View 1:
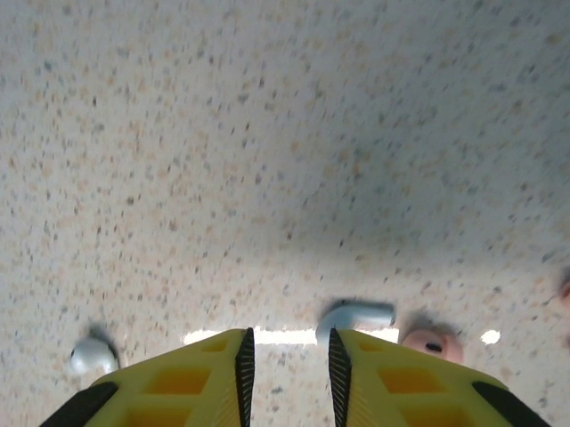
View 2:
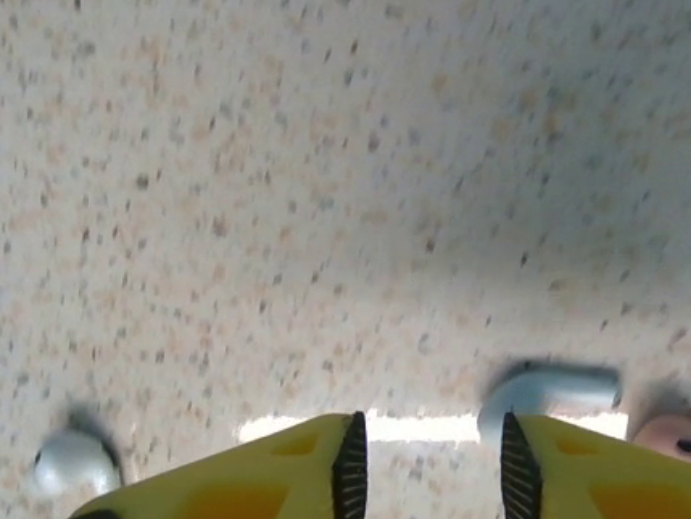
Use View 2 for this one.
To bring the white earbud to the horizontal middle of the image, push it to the right.
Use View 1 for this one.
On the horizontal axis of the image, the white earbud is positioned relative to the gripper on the left.
